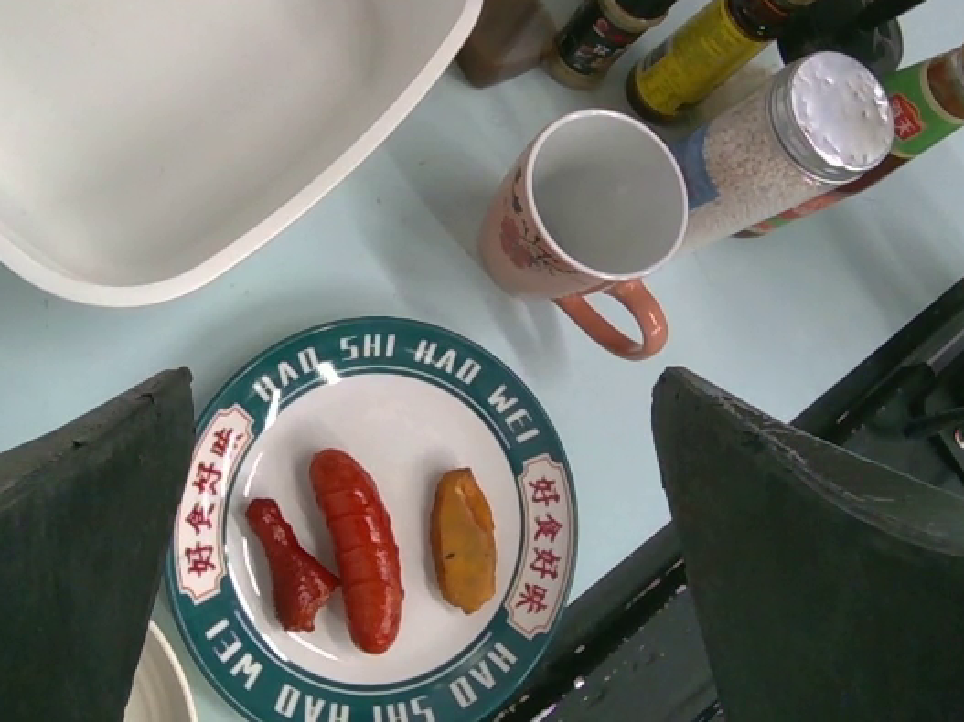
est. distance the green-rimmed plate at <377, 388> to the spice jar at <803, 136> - 0.230 m.
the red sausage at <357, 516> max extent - 0.090 m.
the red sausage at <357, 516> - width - 0.027 m.
